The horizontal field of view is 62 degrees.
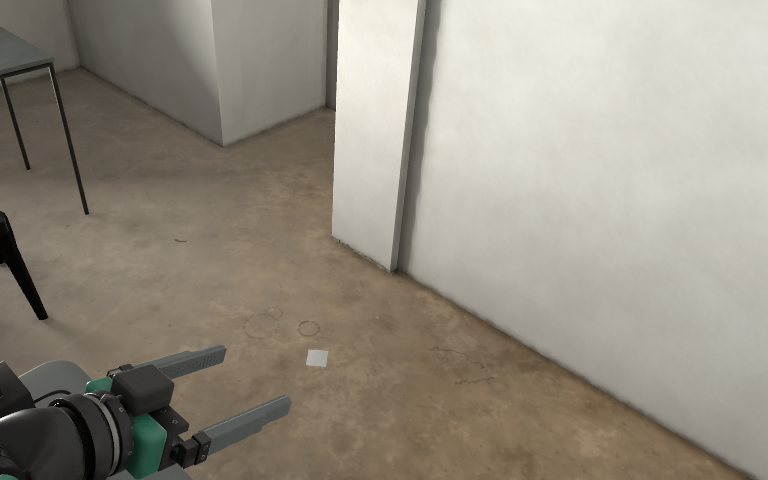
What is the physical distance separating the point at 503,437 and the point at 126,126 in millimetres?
2610

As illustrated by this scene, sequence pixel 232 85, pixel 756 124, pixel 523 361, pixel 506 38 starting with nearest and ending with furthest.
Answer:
pixel 756 124, pixel 506 38, pixel 523 361, pixel 232 85

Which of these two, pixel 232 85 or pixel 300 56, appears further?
pixel 300 56

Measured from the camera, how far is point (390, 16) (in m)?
2.110

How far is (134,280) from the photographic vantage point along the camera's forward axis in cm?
252.5

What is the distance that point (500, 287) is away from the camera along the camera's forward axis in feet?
7.740

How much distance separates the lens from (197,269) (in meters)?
2.605

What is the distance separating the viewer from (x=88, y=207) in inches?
113.65

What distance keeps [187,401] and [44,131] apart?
2060 millimetres

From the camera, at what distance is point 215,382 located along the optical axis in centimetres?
215.4

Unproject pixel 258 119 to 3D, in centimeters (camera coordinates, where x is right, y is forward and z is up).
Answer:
(-68.1, 350.1, 65.4)

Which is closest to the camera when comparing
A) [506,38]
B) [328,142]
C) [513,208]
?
[506,38]

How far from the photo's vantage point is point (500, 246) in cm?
227.5

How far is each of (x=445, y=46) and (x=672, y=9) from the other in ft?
2.313

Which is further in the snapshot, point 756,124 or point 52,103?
point 52,103

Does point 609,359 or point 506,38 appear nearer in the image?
point 506,38

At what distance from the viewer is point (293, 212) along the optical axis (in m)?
2.975

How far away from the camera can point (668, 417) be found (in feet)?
6.946

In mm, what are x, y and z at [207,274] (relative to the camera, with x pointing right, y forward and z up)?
(-707, 2586, -138)

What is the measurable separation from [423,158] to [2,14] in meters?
2.761

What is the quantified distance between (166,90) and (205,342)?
1789 mm

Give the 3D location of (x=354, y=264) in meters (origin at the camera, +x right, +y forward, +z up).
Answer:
(-0.124, 2.706, -0.103)

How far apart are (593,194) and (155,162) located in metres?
2.208
